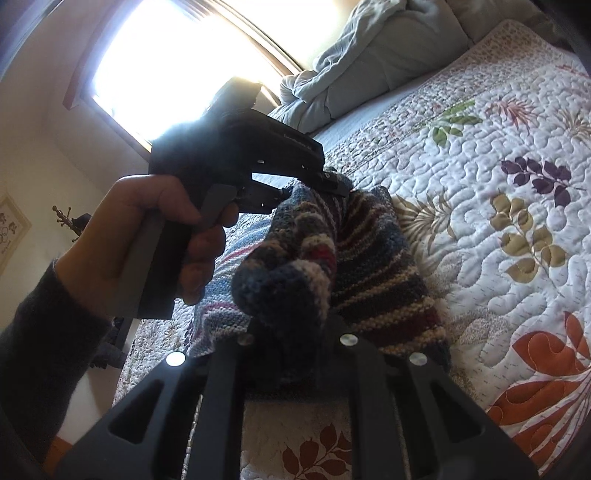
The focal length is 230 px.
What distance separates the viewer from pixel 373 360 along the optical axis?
0.214 feet

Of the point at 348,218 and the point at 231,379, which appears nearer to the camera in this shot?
the point at 231,379

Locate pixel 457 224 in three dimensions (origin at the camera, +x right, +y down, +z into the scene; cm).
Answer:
(14.6, -1.6, 16.9)

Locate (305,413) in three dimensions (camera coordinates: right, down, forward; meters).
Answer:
(0.007, 0.152, 0.159)

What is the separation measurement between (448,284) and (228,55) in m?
1.981

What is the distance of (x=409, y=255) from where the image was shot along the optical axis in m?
0.162

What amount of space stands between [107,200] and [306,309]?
12.5cm

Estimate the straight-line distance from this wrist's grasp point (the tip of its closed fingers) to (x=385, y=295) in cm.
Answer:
6.5

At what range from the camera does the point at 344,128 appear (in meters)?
0.533

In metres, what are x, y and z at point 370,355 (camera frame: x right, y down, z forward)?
(0.025, 0.039, 0.068)

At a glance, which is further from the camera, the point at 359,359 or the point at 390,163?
the point at 390,163

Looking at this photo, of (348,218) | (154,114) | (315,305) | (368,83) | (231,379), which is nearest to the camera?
(231,379)

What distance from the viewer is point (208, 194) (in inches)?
5.58

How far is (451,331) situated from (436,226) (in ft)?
0.335

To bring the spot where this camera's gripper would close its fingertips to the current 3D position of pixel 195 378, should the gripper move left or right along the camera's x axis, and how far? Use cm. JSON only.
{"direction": "left", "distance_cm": 3.8}

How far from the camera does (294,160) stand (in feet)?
0.532

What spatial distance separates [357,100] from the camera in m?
0.537

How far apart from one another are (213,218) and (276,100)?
5.585 ft

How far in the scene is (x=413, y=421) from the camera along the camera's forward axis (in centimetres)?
4.4

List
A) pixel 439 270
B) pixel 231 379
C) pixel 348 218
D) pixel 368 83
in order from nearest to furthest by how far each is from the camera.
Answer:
pixel 231 379 → pixel 439 270 → pixel 348 218 → pixel 368 83

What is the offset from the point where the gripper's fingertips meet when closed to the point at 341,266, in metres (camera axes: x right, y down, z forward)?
(0.041, -0.014, 0.081)

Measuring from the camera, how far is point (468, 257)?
0.477ft

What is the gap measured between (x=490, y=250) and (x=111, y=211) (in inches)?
10.37

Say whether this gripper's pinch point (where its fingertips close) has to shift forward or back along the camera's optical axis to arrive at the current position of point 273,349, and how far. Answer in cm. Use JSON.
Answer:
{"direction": "back", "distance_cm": 4.7}

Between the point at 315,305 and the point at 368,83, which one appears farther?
the point at 368,83

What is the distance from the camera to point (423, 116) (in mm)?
294

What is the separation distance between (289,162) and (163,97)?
230.1 centimetres
